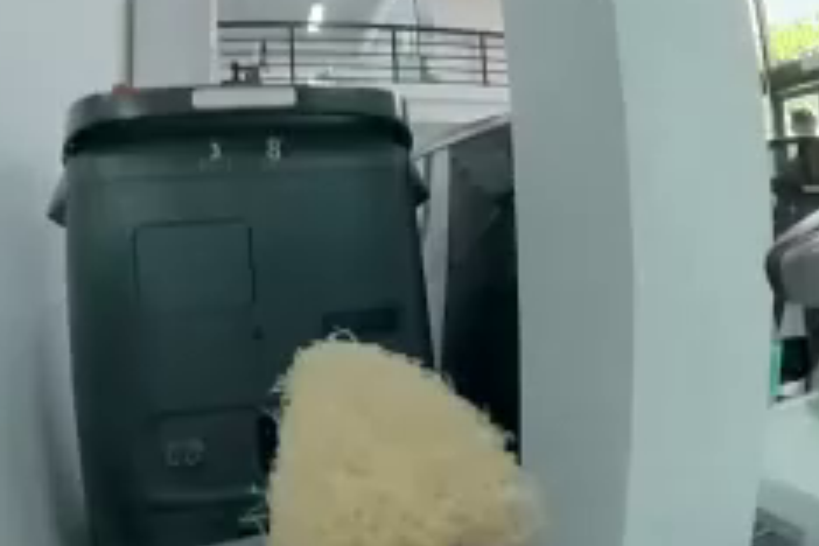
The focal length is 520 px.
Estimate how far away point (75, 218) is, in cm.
67.8
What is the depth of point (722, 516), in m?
0.519
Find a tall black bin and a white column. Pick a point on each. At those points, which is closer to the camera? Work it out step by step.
Tall black bin: pixel (239, 225), depth ≈ 69.7 cm
White column: pixel (645, 218), depth ≈ 47.4 cm
Comparison: 47.4 < 69.7
Closer: white column
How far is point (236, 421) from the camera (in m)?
0.701
